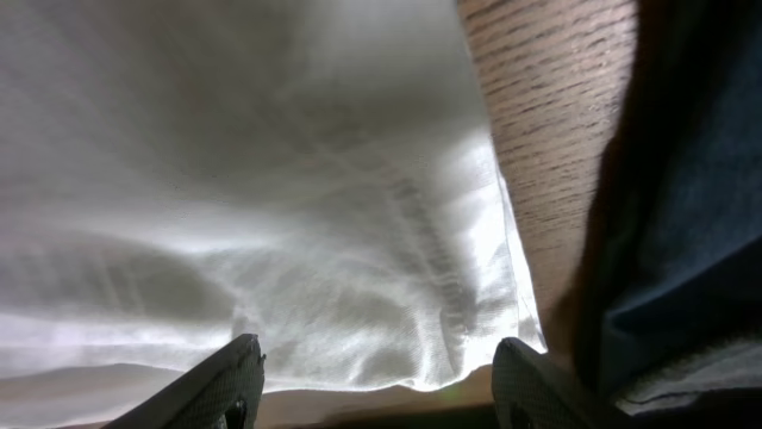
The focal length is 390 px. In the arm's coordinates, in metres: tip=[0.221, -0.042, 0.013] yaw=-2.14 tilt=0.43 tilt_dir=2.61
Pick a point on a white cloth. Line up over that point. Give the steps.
White cloth: at (253, 188)
Going straight down, the gripper lands at: (375, 275)
Gap right in the image ≈ -0.026 m
Gap up in the image ≈ 0.035 m
Image right, in the arm's axes = (cos(yaw), sin(yaw)) = (cos(-2.14), sin(-2.14)) = (-0.539, -0.842)
Image up, in the arm's axes = (-sin(yaw), cos(yaw)) = (0.842, -0.539)
Move = gap right × image right + gap up × image up = -0.026 × (-0.539, -0.842) + 0.035 × (0.842, -0.539) = (0.043, 0.003) m
Target = tip + move = (0.221, -0.042) + (0.043, 0.003) = (0.264, -0.039) m
Distance to move = √(0.043² + 0.003²) = 0.043 m
Already lined up (within 0.02 m)? 0.043 ≥ 0.02, so no
